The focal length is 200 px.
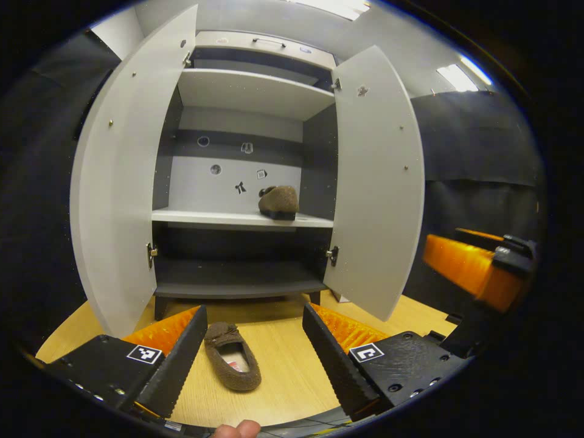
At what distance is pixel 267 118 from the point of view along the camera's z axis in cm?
66.8

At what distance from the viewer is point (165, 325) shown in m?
0.089

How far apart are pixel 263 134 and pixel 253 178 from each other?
20.2cm

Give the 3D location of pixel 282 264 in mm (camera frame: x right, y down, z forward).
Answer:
(-28, 174, 641)

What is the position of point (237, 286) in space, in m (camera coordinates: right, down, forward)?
(-0.133, 0.195, 0.452)

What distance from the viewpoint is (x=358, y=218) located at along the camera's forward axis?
43.7 centimetres

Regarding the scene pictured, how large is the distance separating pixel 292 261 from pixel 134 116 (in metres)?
0.656

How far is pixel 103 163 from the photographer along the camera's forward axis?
5.11 inches

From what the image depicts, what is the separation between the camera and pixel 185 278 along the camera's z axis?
43.7cm

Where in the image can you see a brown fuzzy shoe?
(233, 364)

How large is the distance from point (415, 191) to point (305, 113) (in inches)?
21.25

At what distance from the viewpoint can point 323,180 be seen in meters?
0.601

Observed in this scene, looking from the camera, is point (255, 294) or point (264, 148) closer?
point (255, 294)

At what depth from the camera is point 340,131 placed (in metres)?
0.495

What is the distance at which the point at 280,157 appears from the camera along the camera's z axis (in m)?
0.722

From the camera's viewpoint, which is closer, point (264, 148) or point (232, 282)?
point (232, 282)

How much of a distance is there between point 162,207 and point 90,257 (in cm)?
43.7

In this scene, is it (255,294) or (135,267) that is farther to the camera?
(255,294)
